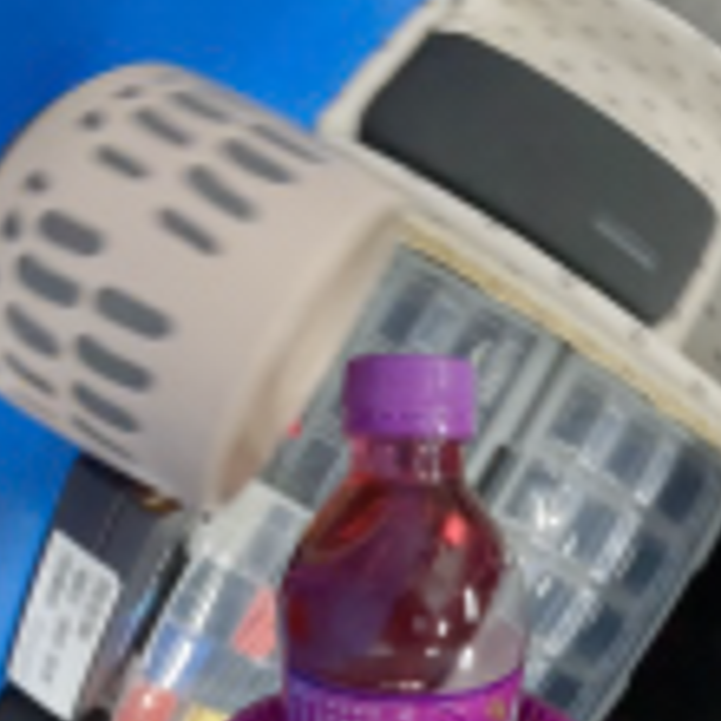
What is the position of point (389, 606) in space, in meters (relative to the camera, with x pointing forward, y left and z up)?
(0.096, -0.005, -0.044)

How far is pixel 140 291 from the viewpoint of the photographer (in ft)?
0.324

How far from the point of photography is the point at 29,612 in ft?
0.767

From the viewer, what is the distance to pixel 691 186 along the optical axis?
29.2 centimetres

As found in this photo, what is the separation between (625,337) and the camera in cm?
28.3

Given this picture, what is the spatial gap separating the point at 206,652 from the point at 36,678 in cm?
10.6

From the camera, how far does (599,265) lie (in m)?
0.289

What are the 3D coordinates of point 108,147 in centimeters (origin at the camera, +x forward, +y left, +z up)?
(10.2, 5.0, 4.5)

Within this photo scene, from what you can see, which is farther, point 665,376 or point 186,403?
point 665,376

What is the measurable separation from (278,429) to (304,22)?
0.556ft

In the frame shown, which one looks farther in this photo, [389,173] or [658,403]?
[658,403]

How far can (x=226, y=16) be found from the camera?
0.531 ft

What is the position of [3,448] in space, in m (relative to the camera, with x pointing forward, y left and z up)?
(0.176, 0.129, -0.026)

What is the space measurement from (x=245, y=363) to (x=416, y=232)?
0.259 m

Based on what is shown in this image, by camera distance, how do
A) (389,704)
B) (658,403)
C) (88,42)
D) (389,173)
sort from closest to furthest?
1. (389,704)
2. (88,42)
3. (389,173)
4. (658,403)

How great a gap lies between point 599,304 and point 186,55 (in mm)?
228

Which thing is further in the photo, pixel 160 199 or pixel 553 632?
pixel 553 632

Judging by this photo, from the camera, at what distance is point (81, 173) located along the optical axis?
10.0cm

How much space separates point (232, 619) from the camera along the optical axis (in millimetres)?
300

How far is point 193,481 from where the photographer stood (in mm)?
112

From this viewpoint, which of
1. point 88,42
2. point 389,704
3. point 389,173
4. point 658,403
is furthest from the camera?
point 658,403

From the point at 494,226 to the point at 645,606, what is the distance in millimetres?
292

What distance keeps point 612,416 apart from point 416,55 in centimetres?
26.9
